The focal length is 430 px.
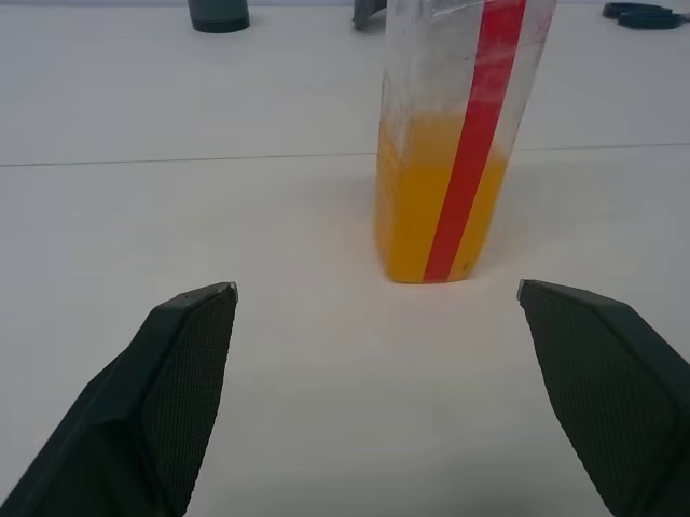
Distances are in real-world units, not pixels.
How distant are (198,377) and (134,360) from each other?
0.015 meters

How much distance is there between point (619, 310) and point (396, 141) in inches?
3.91

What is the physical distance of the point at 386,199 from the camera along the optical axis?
6.97 inches

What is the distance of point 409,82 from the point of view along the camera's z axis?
137 mm

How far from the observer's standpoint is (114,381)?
6.1 cm

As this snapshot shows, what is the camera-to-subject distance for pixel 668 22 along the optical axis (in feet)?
1.579

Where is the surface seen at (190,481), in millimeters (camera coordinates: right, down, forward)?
(-26, 38, 72)

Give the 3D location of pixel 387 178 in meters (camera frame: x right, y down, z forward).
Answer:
(0.017, -0.033, 0.172)

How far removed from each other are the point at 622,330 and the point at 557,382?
0.80 inches

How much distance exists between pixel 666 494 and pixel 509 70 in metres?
0.119

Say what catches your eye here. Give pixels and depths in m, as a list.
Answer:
- bottle (461,129): 0.146 m

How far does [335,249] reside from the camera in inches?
8.19

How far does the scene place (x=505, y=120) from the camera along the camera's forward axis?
0.474ft

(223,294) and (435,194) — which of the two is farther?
(435,194)

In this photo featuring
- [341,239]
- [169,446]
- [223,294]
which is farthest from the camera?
[341,239]

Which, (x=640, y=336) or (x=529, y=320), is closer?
(x=640, y=336)

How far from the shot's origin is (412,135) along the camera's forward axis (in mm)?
147

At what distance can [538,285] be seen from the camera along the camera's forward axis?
0.315 ft
